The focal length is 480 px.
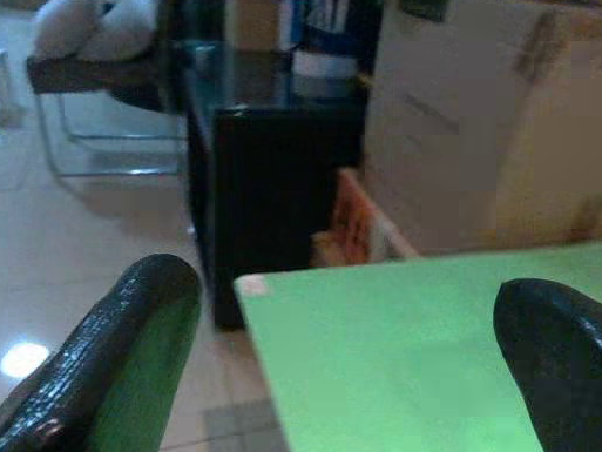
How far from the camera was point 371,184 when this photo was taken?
32.33 inches

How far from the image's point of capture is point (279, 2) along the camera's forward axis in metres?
1.10

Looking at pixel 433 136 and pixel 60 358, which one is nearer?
pixel 60 358

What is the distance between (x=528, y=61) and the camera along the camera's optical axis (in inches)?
18.59

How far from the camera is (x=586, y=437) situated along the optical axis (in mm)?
69

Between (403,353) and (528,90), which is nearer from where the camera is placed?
(403,353)

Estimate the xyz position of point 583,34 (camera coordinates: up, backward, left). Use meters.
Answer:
(0.182, -0.451, -0.269)

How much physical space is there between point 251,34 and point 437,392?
1.01m

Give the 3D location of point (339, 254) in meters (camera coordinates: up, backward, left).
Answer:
(-0.055, -0.905, -0.075)

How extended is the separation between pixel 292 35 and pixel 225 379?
0.78 metres

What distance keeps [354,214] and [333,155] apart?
12.4 cm

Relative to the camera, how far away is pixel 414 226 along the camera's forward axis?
2.292 ft

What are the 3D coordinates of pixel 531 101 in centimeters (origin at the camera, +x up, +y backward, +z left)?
(12.4, -47.5, -23.1)

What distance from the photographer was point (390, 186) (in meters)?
0.76

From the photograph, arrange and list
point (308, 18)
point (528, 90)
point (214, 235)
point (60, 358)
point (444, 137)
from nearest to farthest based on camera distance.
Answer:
point (60, 358) < point (528, 90) < point (444, 137) < point (214, 235) < point (308, 18)

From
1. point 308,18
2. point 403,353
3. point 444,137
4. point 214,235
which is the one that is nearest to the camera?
point 403,353

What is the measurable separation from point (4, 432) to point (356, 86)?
3.265ft

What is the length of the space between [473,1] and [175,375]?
57.6 centimetres

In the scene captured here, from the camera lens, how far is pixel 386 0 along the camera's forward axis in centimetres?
72.1

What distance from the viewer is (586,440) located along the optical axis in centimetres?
6.9

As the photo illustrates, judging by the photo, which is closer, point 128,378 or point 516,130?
point 128,378

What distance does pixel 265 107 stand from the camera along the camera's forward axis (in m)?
0.84

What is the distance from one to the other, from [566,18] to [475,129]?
0.14 meters
